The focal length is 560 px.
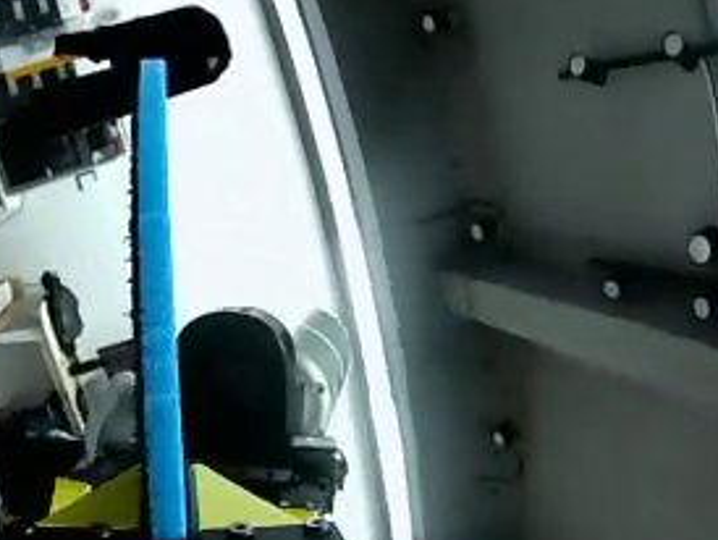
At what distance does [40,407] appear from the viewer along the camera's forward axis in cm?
241.0

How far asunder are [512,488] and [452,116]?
2704 mm

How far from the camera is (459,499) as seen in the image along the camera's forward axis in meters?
3.988

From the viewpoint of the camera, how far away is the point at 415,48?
10.807 ft

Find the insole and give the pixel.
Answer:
(155, 323)

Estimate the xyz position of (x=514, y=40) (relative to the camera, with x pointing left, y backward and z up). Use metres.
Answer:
(-0.899, -2.696, 1.163)

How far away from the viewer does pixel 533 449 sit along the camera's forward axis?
3.578 meters

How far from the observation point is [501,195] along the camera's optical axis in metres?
3.234

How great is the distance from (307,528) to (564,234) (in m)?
3.027

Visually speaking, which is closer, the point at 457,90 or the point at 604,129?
the point at 604,129

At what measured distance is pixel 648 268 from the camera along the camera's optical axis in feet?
7.856

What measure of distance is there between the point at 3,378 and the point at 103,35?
2.068 metres

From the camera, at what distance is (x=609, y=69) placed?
2.181 meters

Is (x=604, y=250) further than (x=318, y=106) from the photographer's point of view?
No

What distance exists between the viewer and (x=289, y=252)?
3.453 meters

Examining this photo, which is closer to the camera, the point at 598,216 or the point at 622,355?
the point at 622,355

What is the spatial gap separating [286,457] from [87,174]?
9.729ft

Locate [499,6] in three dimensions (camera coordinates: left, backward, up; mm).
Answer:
(-840, -2677, 1351)
